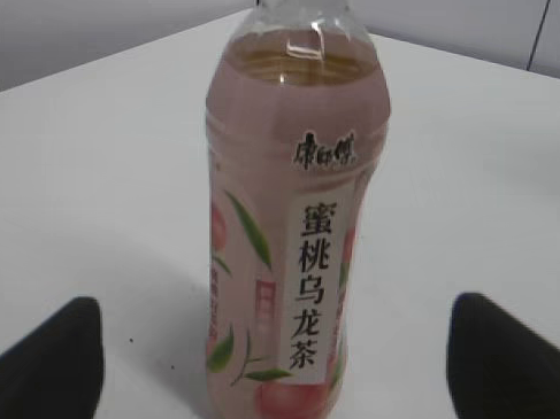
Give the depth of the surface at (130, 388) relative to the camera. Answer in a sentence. The estimated depth of the surface at (130, 388) from the camera is 268 millimetres.
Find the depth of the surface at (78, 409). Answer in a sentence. From the look of it, the surface at (78, 409) is 108 millimetres from the camera.
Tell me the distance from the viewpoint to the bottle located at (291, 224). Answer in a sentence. Looking through the camera, the bottle located at (291, 224) is about 191 millimetres away.
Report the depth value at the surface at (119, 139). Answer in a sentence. The image puts the surface at (119, 139) at a depth of 466 millimetres.
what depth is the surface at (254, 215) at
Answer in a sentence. The depth of the surface at (254, 215) is 190 millimetres.
